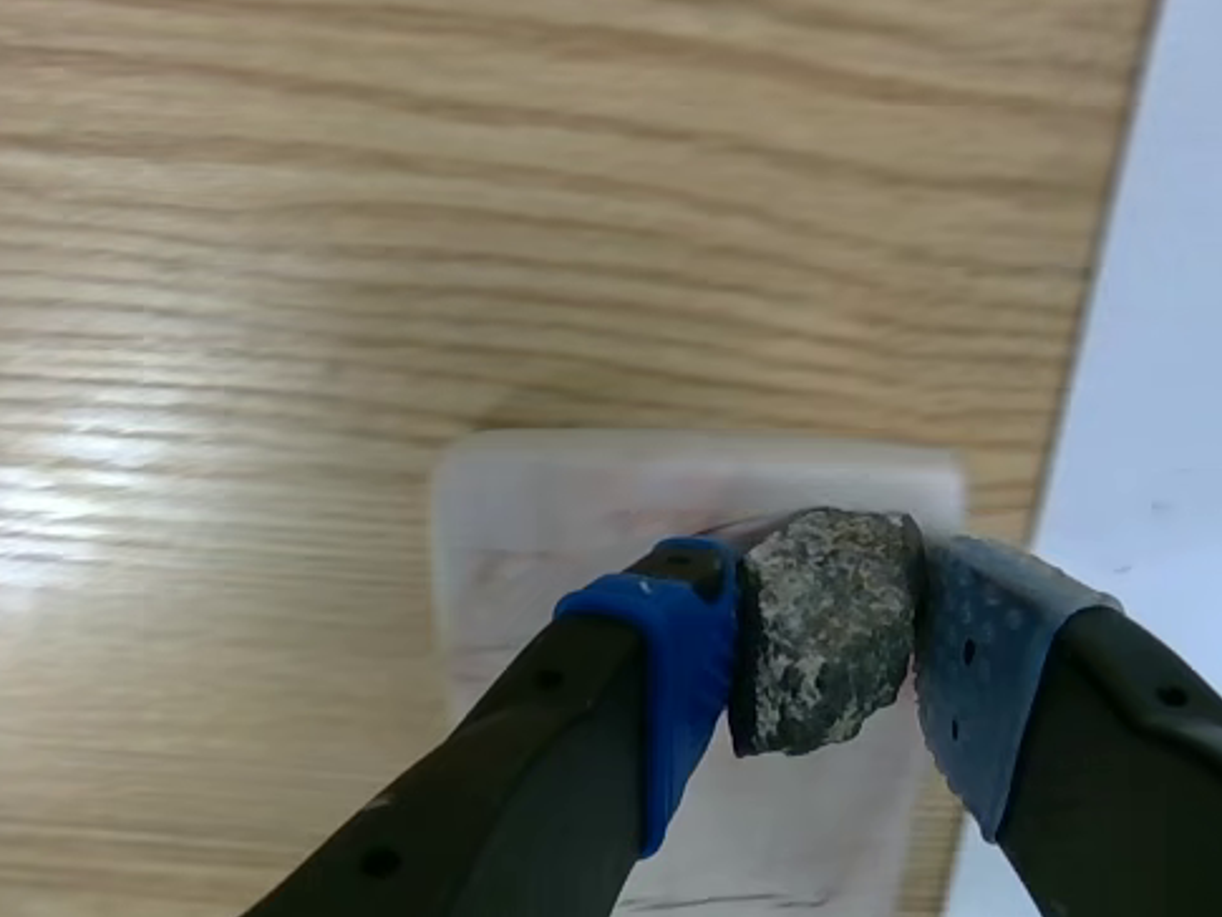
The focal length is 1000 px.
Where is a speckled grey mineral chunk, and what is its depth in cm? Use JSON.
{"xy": [835, 585], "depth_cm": 12.4}
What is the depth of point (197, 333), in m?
0.111
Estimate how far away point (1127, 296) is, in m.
0.105
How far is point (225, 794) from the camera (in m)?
0.147
